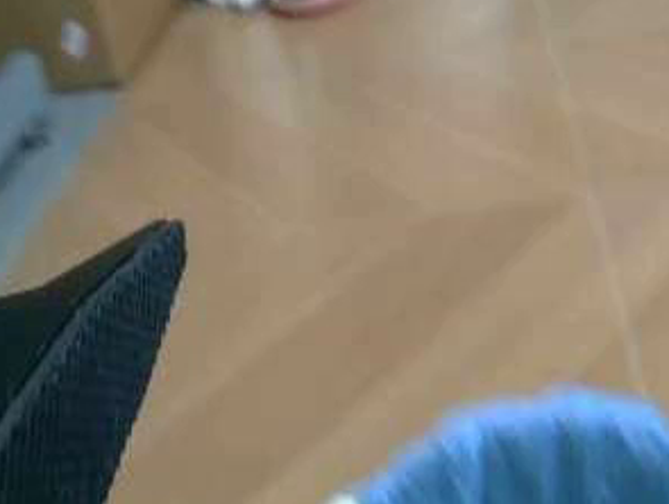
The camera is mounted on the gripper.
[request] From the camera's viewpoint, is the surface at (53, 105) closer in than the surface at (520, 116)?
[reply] no
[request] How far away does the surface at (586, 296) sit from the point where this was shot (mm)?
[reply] about 787 millimetres
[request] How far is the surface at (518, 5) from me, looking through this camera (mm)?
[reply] about 1374 millimetres
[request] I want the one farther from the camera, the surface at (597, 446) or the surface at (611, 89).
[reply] the surface at (611, 89)
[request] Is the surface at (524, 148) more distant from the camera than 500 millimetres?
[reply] yes
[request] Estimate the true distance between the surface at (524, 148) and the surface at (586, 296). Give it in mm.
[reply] about 273 millimetres
